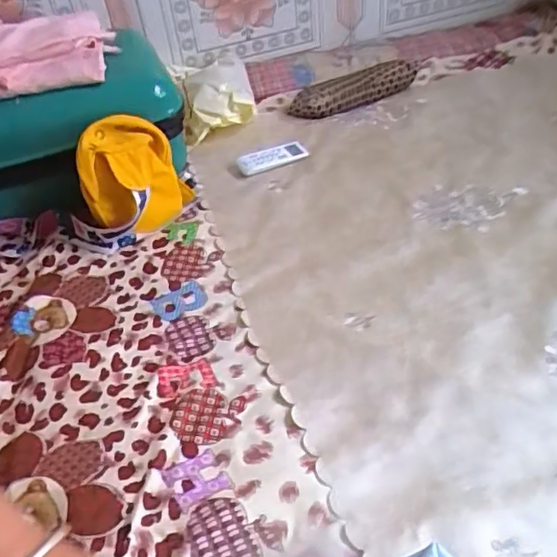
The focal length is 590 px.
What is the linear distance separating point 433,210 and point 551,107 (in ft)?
1.233

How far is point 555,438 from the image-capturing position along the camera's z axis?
2.088 ft

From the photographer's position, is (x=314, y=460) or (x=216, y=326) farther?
(x=216, y=326)

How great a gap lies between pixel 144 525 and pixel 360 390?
28.0cm

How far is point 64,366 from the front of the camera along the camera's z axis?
75.9 centimetres

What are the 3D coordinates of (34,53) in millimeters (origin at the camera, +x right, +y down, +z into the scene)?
(-369, -341, 891)

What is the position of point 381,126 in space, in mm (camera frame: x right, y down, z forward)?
(202, -297, 1151)

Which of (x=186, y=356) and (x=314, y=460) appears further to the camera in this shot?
(x=186, y=356)

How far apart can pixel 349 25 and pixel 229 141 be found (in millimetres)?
461

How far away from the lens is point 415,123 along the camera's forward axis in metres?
1.174

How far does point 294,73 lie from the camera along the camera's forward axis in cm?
134.0

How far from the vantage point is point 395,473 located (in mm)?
612

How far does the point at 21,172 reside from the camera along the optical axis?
0.937 meters

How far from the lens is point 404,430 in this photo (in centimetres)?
65.0

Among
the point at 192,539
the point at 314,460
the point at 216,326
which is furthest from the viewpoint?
the point at 216,326

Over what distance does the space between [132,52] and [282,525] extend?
0.783m

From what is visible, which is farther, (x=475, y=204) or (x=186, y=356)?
(x=475, y=204)

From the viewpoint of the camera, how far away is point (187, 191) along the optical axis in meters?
0.950

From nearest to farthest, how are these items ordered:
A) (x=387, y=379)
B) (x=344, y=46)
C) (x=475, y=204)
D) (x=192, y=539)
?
1. (x=192, y=539)
2. (x=387, y=379)
3. (x=475, y=204)
4. (x=344, y=46)

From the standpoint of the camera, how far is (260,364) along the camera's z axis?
0.743 meters

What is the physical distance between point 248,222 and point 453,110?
0.517m

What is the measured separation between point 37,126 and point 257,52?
612mm

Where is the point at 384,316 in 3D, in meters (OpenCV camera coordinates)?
(0.143, 0.051, 0.792)
